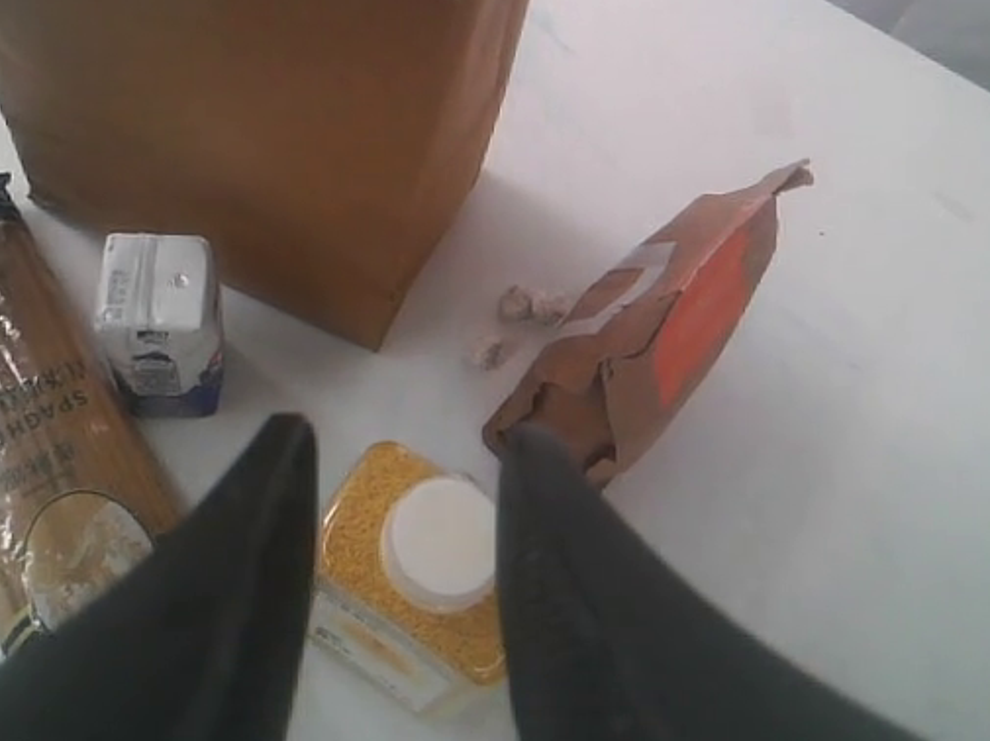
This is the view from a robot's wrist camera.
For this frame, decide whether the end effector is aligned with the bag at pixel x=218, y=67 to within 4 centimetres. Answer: no
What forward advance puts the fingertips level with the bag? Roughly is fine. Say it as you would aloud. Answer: twenty-three centimetres
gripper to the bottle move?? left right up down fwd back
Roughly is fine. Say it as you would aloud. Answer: right by zero centimetres, down by thirteen centimetres, forward by fourteen centimetres
